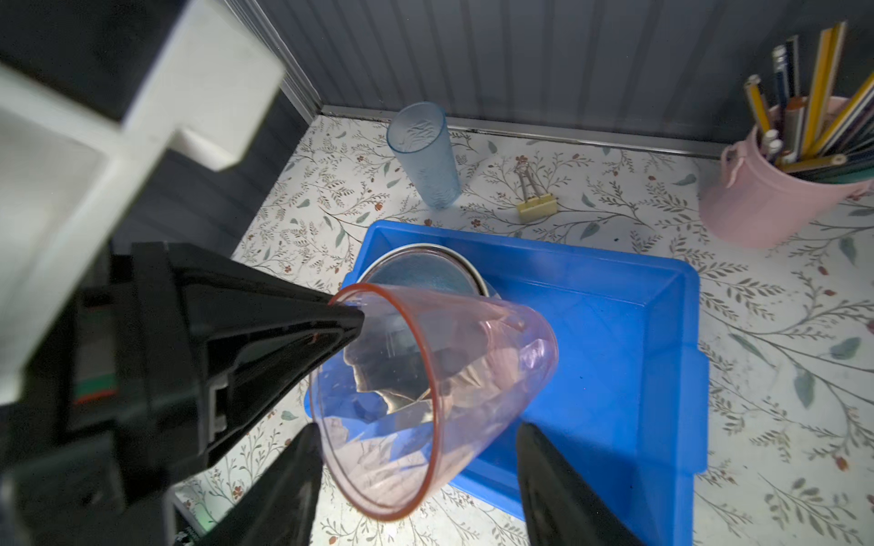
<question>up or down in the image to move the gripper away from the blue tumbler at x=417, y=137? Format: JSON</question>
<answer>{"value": "down"}</answer>
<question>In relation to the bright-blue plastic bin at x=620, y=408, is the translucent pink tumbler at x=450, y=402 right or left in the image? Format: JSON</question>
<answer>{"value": "left"}</answer>
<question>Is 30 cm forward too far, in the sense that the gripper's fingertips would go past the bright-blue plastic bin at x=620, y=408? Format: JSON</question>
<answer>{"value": true}</answer>
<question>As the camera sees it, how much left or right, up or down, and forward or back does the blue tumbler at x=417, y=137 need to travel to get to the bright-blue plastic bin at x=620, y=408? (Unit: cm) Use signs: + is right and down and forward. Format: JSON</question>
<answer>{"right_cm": 22.5, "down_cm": 32.9, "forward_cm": -13.0}</answer>
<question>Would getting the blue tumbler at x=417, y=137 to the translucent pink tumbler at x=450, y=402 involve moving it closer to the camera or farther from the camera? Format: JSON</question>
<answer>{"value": "closer"}</answer>
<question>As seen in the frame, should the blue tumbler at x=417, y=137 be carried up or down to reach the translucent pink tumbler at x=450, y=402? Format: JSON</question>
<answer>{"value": "down"}</answer>
